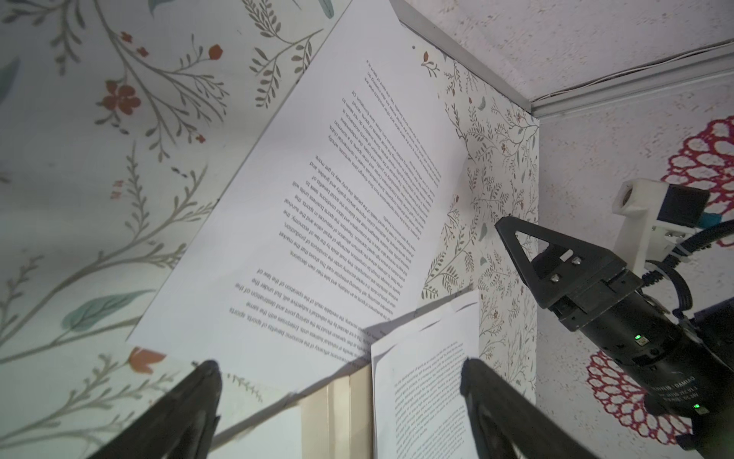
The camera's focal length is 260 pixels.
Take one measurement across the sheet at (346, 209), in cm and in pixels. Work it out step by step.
Real span ≈ 30.1 cm
Opposite edges: (238, 373), (430, 82)
Span in pixels = √((430 − 238)² + (373 − 82)²) = 349 px
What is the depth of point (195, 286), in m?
0.138
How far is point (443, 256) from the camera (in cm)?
30.0
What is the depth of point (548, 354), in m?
0.592
